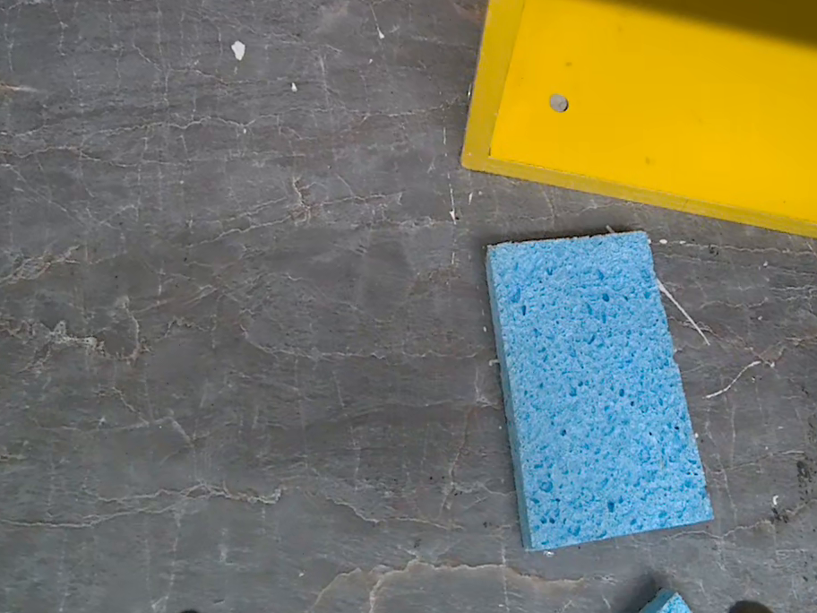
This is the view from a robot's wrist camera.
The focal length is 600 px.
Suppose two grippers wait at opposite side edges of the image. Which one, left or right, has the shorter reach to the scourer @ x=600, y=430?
right

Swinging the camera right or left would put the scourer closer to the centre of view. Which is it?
right

